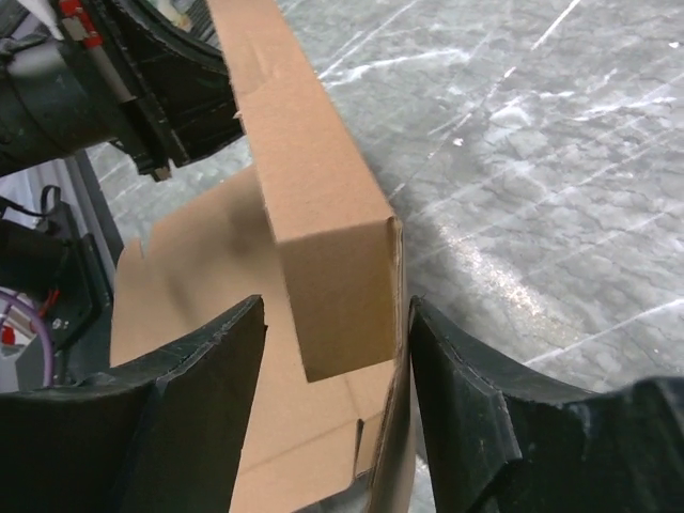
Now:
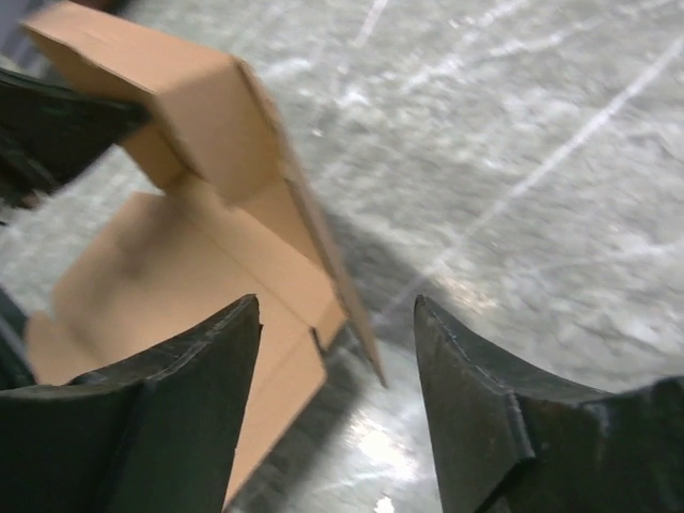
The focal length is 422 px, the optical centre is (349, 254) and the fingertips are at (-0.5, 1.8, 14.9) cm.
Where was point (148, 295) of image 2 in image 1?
[247, 276]
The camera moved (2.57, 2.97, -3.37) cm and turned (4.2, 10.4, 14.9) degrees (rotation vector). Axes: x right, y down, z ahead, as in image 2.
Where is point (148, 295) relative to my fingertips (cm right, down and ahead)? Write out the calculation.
Same point in image 1: (247, 276)
Lens distortion: small
Without the rotation = (247, 276) rotated by (-4.2, -10.4, -14.9) degrees = (175, 347)
Shift in y = 347 - 295 = 52 px
Pixels from centre = 347 - 254 = 93 px
Depth = (focal length * move down - pixels from centre * move ahead) / shift = (422 * 2.97 - 93 * (-3.37)) / 52 = (1253.34 - (-313.41)) / 52 = 1566.75 / 52 = 30.1 cm
Right of the camera ~ -14.5 cm
Down from the camera ~ 3.0 cm
From the fingertips = (right, down, depth) - fingertips = (-14.5, 3.0, 30.1) - (-0.5, 1.8, 14.9) = (-14.0, 1.2, 15.2) cm
Would closing now pinch that exact spot? no
